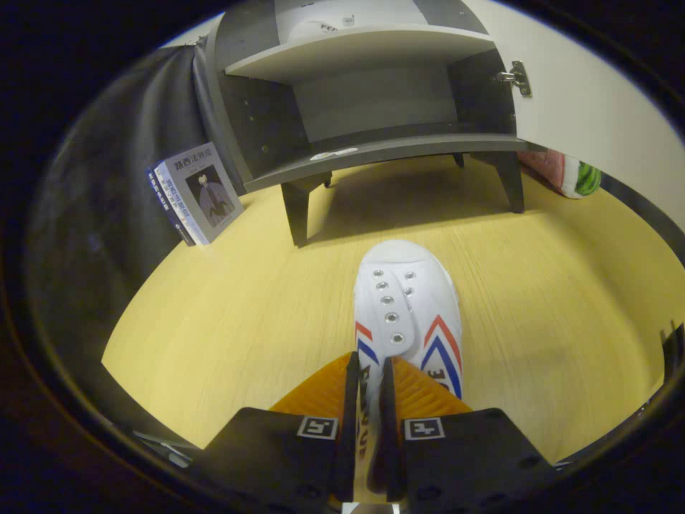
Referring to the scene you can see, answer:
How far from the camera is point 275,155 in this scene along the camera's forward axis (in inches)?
11.99

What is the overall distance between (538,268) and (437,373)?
0.175 m

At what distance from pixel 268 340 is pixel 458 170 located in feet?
1.618

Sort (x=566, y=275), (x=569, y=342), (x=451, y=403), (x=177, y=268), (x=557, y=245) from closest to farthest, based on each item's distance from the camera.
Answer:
1. (x=451, y=403)
2. (x=569, y=342)
3. (x=566, y=275)
4. (x=557, y=245)
5. (x=177, y=268)

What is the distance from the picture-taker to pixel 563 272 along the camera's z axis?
0.163 meters

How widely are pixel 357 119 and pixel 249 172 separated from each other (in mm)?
304

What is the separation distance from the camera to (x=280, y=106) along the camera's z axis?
1.041 ft

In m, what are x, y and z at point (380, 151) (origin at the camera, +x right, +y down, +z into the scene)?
(0.035, -0.123, 0.213)

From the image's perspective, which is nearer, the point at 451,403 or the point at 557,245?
the point at 451,403

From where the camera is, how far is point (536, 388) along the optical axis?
0.098 meters

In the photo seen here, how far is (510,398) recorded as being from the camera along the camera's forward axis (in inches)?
4.04

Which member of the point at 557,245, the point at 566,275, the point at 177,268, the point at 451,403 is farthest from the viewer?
the point at 177,268

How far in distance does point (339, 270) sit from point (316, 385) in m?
0.185

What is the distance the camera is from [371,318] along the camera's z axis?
0.508 ft

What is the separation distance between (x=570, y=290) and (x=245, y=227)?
1.849 feet

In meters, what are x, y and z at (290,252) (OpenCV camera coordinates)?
(-0.077, -0.008, 0.337)

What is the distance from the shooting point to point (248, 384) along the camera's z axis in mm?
187

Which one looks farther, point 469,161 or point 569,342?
point 469,161

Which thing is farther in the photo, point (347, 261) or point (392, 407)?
point (347, 261)

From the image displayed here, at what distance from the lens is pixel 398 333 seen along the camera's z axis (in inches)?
5.52

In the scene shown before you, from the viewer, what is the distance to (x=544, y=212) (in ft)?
0.799

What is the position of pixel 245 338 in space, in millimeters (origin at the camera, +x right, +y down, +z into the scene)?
(-112, 102, 233)

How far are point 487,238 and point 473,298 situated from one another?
10.3cm
